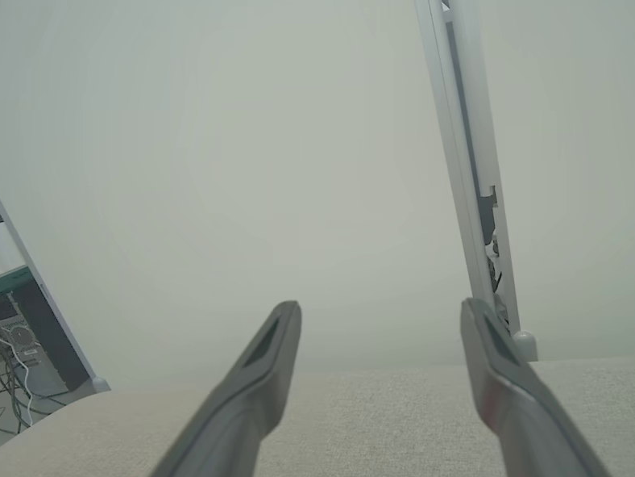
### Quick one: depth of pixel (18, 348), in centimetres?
150.0

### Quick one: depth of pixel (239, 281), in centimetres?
82.4

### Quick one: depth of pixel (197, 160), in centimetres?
79.2

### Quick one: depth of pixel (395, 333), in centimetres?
72.0

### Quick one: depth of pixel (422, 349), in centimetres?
70.5

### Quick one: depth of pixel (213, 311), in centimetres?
86.8

